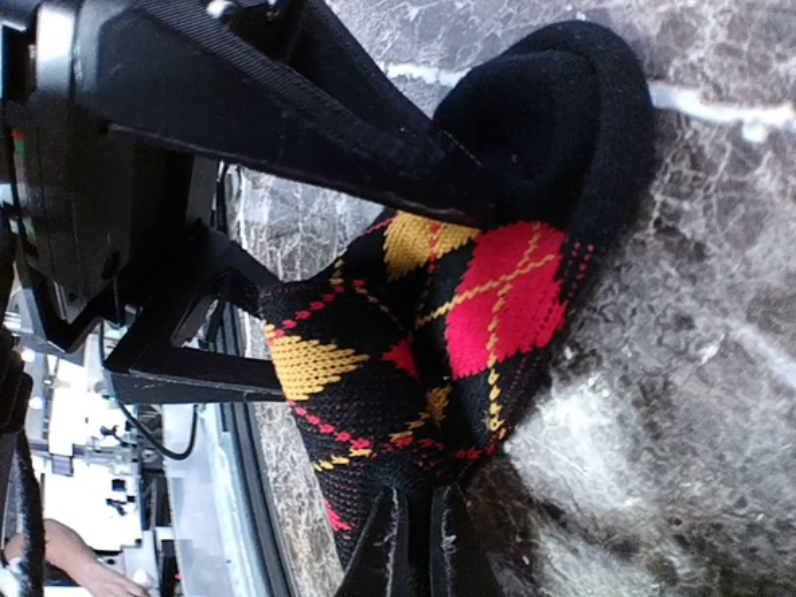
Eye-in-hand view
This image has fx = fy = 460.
How far ahead of your fingertips is the argyle sock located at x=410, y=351, counting only the way the gripper faces (centimetres)? Number only. -> 2.5
Quick one: lateral offset from the jaws to the argyle sock (centimetres)? Number only. Use signs: + is left. -> 0.2
